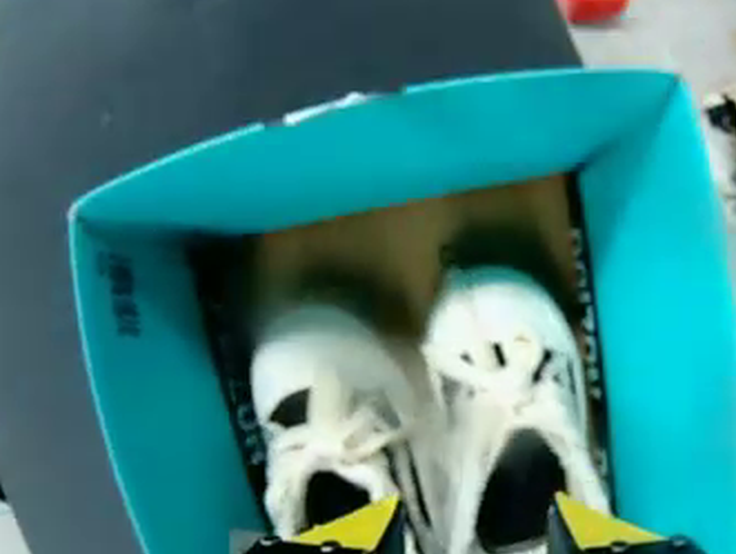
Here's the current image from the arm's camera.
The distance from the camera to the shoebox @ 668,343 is 19.8 centimetres.
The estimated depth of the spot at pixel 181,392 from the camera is 25.5 centimetres.
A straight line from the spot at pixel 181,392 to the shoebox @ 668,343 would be 26.8 centimetres long.
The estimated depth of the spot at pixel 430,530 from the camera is 24.5 centimetres.
